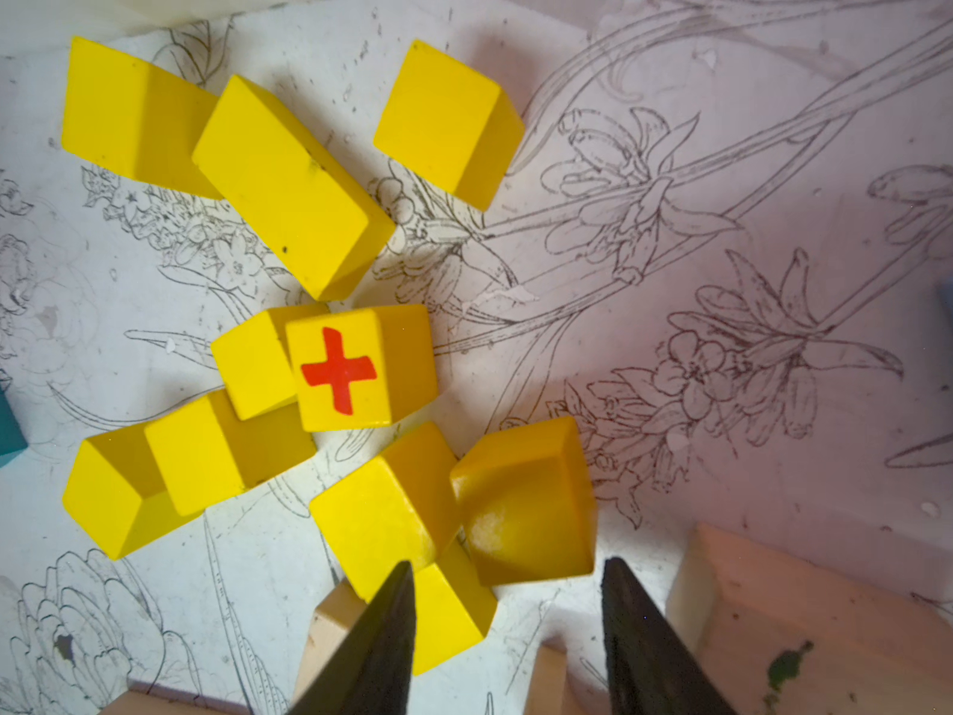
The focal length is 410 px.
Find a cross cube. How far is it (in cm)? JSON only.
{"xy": [359, 354], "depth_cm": 10.4}
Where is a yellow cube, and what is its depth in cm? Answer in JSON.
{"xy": [452, 124], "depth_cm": 9.5}
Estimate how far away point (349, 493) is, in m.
0.109
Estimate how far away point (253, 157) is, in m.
0.121
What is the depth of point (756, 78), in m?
0.099
